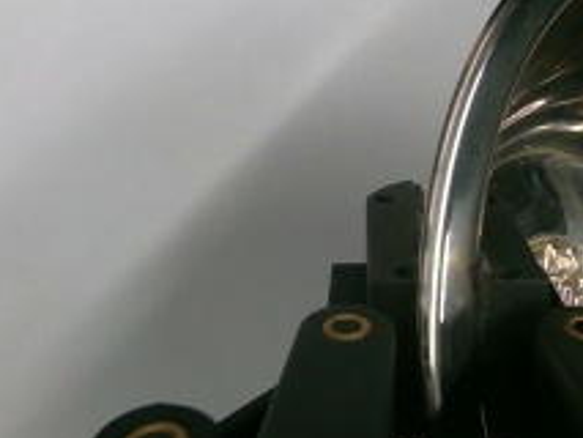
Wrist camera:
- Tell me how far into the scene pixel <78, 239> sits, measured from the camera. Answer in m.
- 0.167 metres.
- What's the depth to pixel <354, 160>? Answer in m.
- 0.178 metres.
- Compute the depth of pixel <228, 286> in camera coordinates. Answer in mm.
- 167 millimetres.
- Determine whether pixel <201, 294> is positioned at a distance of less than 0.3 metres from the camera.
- Yes.
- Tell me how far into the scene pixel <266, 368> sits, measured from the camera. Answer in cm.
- 16.2 centimetres.
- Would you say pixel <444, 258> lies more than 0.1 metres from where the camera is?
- No.
